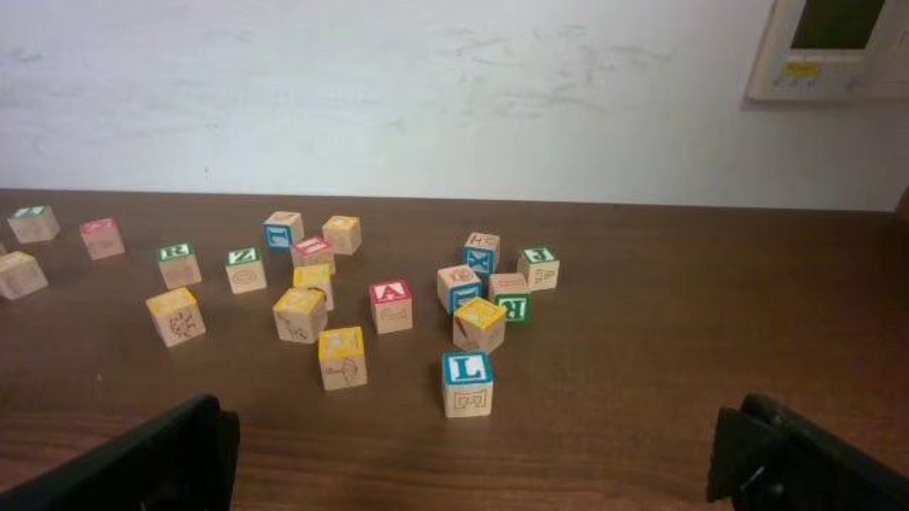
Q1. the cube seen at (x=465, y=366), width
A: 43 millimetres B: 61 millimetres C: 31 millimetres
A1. C

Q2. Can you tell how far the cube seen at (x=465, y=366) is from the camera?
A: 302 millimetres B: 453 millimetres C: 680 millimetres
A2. A

